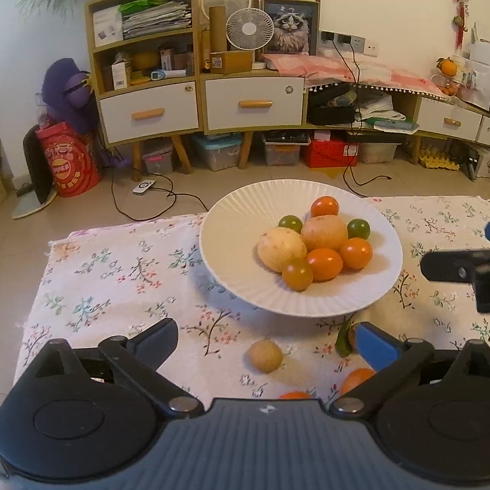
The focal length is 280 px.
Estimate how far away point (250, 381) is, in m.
0.217
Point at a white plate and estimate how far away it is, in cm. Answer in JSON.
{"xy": [234, 225], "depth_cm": 31.1}
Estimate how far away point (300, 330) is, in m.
0.251
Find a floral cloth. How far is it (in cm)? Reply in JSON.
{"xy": [109, 281], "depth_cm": 27.8}
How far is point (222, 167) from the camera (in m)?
1.124
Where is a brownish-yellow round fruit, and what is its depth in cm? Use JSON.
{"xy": [322, 232], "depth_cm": 28.4}
